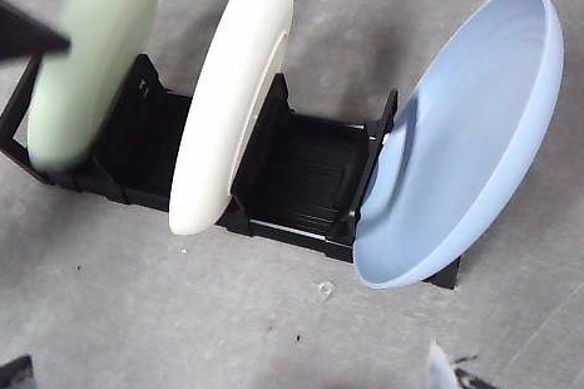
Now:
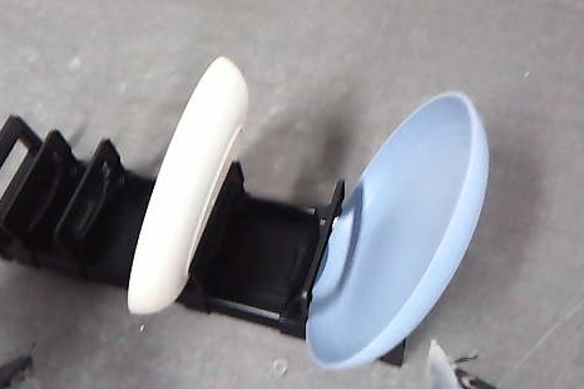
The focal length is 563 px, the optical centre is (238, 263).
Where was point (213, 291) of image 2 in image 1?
[256, 213]
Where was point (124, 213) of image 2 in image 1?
[164, 134]
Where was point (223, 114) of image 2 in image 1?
[268, 15]
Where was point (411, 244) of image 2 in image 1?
[471, 155]
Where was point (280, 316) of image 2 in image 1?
[325, 238]
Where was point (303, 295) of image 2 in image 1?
[351, 215]
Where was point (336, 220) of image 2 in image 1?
[387, 136]
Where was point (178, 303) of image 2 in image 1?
[220, 225]
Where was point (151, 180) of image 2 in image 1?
[190, 98]
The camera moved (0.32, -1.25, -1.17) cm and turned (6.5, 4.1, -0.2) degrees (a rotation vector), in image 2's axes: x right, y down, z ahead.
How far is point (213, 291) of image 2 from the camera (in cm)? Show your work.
Match in image 1: (256, 213)
Lens distortion: small
With the camera's turn undone = (256, 213) rotated by (-6.5, -4.1, 0.2) degrees = (216, 277)
Parallax in y = 277 - 291 = -14 px
Pixels from centre = 277 - 263 = 14 px
Depth = (focal length * move down - pixels from centre * move ahead) / parallax = (563 * (-1.25) - 14 * (-1.17)) / (-14) = (-703.75 - (-16.38)) / (-14) = -687.37 / (-14) = 49.1 cm
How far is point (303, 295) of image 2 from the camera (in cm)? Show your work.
Match in image 1: (351, 215)
Lens distortion: small
With the camera's turn undone = (351, 215) rotated by (-6.5, -4.1, 0.2) degrees = (309, 280)
Parallax in y = 280 - 295 = -15 px
Pixels from centre = 280 - 263 = 17 px
Depth = (focal length * move down - pixels from centre * move ahead) / parallax = (563 * (-1.25) - 17 * (-1.17)) / (-15) = (-703.75 - (-19.89)) / (-15) = -683.86 / (-15) = 45.6 cm
